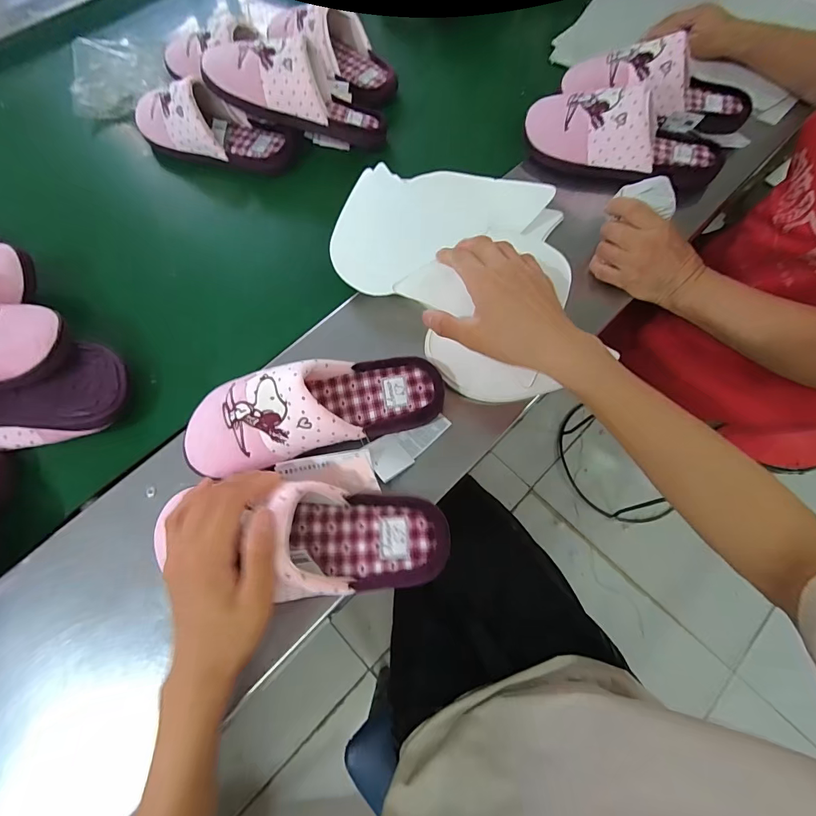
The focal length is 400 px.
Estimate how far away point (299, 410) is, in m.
0.345
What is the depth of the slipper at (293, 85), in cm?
54.9
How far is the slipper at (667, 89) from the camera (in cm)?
53.6
